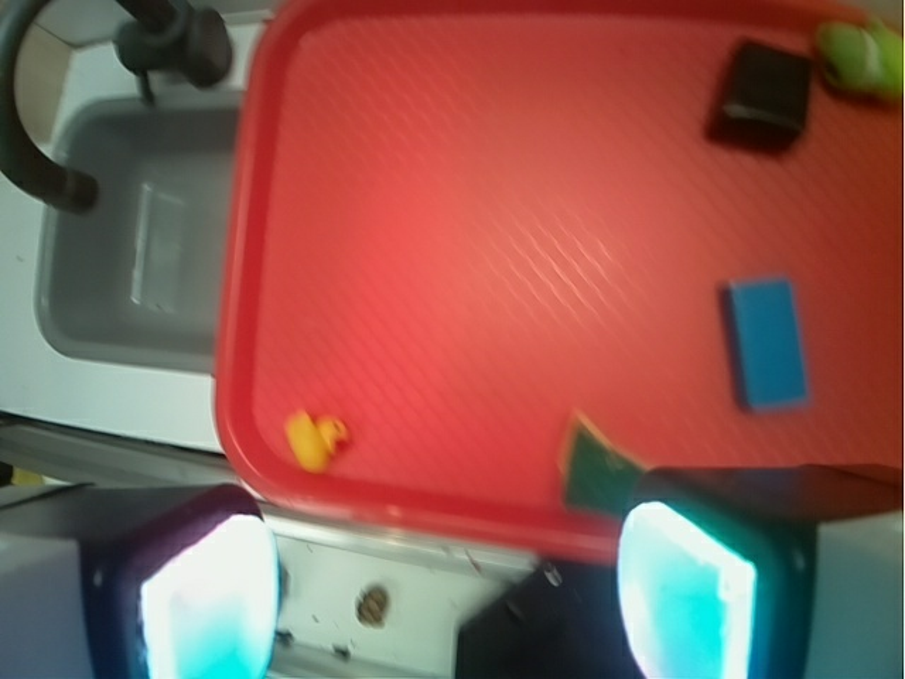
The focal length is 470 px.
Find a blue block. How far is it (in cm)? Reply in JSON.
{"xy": [771, 375], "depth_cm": 22.9}
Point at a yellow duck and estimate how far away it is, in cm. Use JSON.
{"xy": [316, 439], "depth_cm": 25.3}
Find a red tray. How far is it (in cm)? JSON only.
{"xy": [491, 219], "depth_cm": 26.1}
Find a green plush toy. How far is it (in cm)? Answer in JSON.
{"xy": [863, 57], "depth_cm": 21.4}
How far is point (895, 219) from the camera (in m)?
0.228
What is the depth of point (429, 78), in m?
0.270
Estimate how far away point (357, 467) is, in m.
0.266
